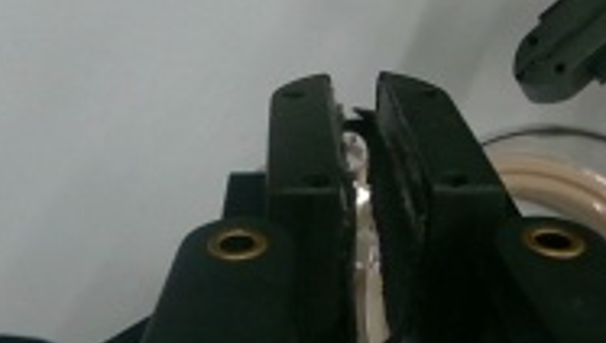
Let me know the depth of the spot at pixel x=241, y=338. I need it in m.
0.062
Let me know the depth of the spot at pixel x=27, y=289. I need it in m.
0.201
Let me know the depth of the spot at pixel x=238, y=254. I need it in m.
0.074
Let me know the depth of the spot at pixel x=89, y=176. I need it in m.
0.224
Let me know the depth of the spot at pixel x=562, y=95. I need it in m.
0.208
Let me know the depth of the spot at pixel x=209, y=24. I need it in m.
0.268
